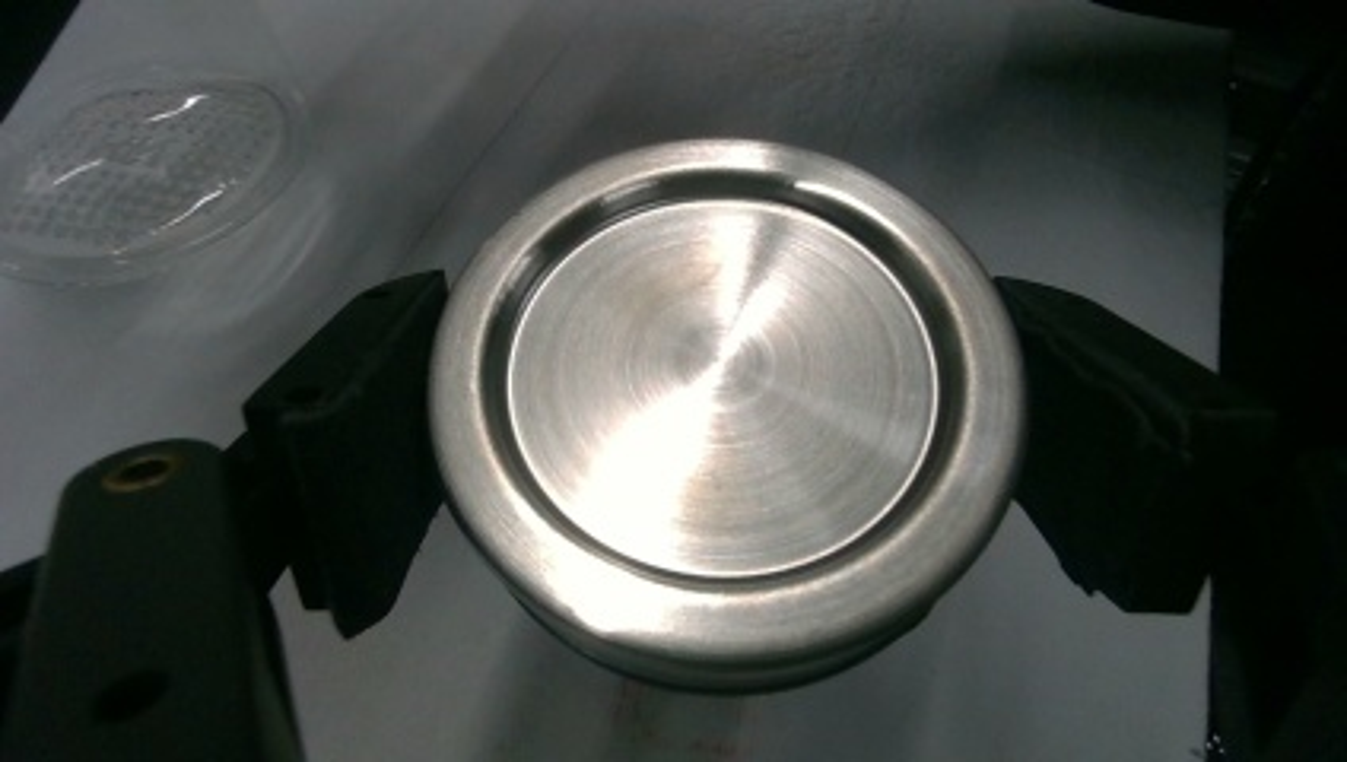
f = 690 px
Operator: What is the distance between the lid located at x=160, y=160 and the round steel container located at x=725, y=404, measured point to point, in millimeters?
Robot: Estimated: 190 mm.
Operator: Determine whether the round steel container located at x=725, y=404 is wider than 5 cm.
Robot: Yes
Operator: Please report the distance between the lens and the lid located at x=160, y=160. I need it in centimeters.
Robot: 18.6 cm.
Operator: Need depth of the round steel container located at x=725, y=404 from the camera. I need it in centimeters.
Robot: Its depth is about 8.3 cm.
